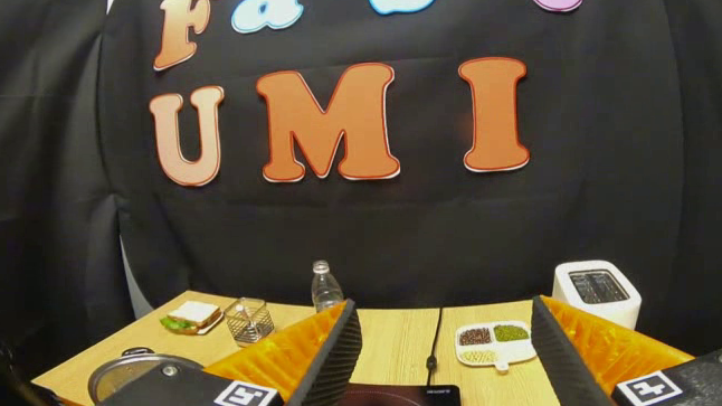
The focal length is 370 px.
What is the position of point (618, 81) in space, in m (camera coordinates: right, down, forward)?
(0.650, -0.338, 0.688)

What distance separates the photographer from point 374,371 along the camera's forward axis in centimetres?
62.0

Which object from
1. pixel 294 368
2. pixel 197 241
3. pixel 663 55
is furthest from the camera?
pixel 197 241

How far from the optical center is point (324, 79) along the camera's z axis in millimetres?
855

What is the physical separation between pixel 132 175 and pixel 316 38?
761 millimetres

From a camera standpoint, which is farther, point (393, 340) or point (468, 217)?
point (468, 217)

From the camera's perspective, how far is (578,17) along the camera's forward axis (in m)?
0.679

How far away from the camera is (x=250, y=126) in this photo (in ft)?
3.026

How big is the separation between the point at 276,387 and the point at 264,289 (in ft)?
3.291

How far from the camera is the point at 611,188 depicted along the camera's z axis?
2.459 ft

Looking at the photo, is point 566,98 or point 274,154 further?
point 274,154

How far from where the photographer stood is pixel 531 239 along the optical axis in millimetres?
824

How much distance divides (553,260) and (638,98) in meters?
0.542

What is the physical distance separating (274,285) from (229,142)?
47.4cm

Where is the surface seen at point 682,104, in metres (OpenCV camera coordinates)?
(0.876, -0.276, 0.655)

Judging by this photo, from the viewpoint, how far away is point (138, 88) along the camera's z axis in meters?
0.963

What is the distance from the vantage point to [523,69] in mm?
745

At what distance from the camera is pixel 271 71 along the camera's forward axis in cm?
88.1

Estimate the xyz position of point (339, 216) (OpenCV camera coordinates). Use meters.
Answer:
(-0.057, 0.040, 0.922)

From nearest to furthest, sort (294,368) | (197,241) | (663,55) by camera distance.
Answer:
(294,368), (663,55), (197,241)

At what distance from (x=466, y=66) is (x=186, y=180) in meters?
0.867

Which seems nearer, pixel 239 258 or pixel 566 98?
pixel 566 98

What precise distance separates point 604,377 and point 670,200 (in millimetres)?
991
